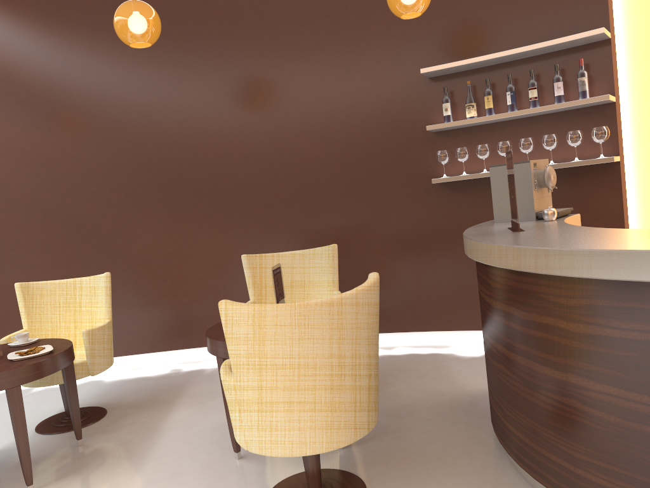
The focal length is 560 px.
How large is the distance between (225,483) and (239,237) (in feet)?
8.82

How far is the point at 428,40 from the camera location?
4615 millimetres

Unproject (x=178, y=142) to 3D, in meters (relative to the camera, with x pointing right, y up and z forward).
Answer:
(-1.34, 0.93, 5.16)

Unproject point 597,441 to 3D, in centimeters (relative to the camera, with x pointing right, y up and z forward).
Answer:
(98, -71, 202)

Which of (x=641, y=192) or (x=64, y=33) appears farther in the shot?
(x=64, y=33)

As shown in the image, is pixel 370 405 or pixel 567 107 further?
pixel 567 107

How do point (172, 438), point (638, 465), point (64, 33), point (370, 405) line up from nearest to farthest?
point (638, 465) → point (370, 405) → point (172, 438) → point (64, 33)

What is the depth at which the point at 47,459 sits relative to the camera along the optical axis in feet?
11.2

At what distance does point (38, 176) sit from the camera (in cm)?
521

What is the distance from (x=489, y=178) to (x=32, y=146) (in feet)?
13.4

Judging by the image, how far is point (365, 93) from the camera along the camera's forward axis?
4.84m

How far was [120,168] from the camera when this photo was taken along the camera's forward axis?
5.20 meters

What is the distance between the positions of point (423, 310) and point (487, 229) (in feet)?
6.56

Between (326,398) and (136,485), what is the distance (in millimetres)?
1375

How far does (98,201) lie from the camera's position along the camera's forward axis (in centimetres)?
523

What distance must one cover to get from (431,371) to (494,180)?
1.59 metres

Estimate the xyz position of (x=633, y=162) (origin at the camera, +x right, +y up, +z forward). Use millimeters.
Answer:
(2584, 677, 4709)

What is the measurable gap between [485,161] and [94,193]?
3.51 meters

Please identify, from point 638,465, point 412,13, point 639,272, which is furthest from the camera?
point 412,13

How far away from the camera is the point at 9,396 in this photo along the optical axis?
9.61ft

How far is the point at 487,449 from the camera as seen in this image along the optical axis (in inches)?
113

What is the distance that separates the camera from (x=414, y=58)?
4.68m

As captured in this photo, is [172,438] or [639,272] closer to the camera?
[639,272]
